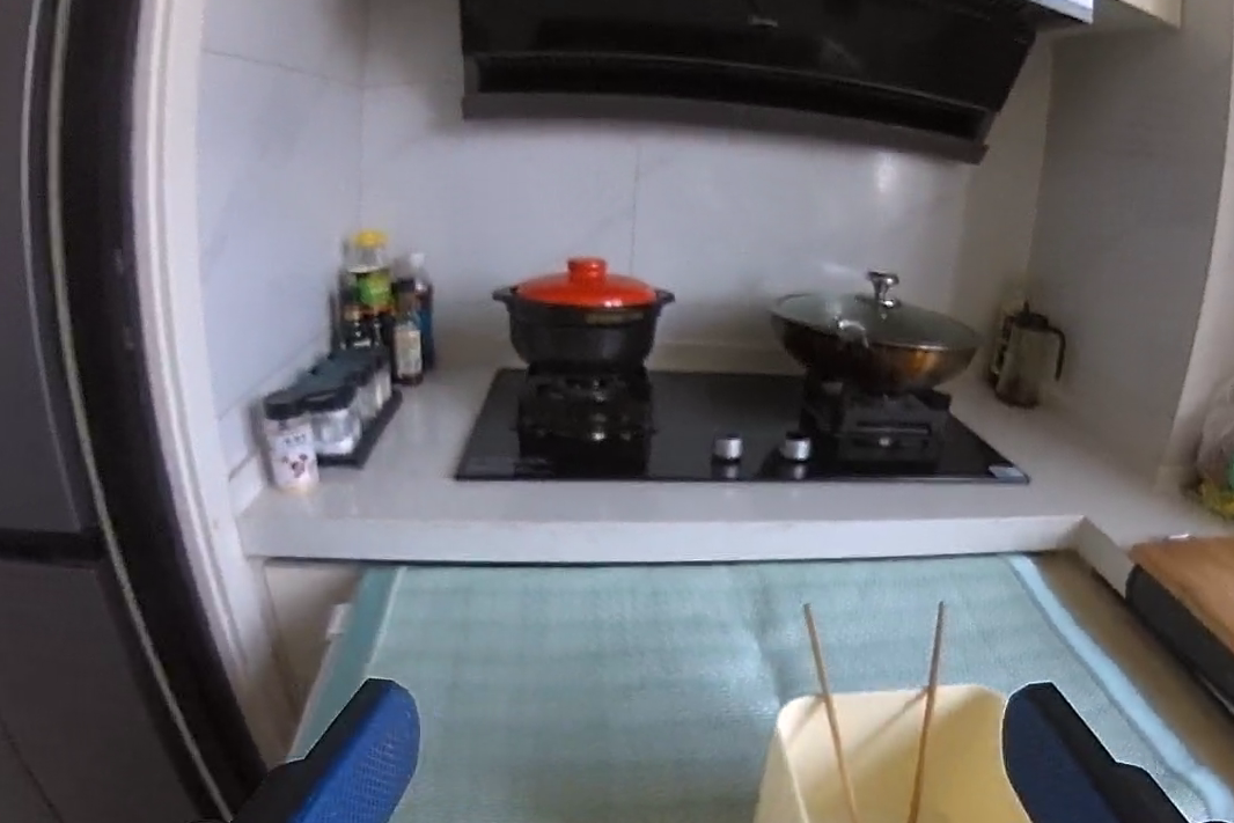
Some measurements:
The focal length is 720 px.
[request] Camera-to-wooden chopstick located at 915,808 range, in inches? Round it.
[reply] Approx. 17 inches.
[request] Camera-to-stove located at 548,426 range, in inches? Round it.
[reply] Approx. 37 inches.
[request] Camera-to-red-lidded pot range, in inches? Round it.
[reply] Approx. 35 inches.
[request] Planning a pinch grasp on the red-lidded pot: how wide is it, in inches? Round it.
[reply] Approx. 8 inches.
